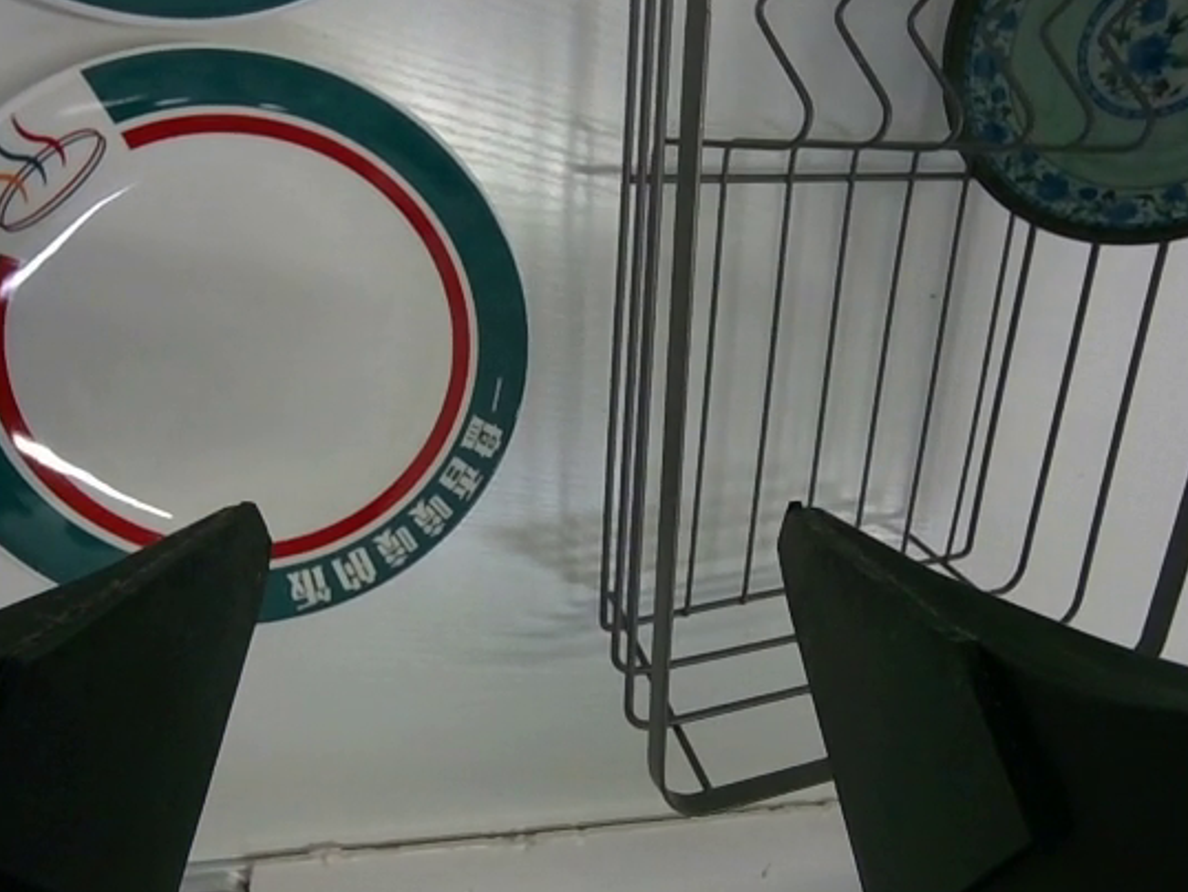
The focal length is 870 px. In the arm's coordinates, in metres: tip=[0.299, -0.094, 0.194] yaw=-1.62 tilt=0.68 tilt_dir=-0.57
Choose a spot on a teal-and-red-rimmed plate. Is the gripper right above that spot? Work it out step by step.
Teal-and-red-rimmed plate: at (204, 279)
Where the gripper would land: (349, 327)
Offset right in the image ≈ -0.047 m
Offset up in the image ≈ 0.022 m
Image right, in the arm's axes = (cos(yaw), sin(yaw)) = (cos(-1.62), sin(-1.62)) = (-0.049, -0.999)
Image up, in the arm's axes = (-sin(yaw), cos(yaw)) = (0.999, -0.049)
Move = offset right × image right + offset up × image up = -0.047 × (-0.049, -0.999) + 0.022 × (0.999, -0.049) = (0.024, 0.046) m
New position = tip + move = (0.299, -0.094) + (0.024, 0.046) = (0.323, -0.048) m
Length of the move = √(0.024² + 0.046²) = 0.052 m
Lined up (within 0.02 m)? 0.052 ≥ 0.02, so no
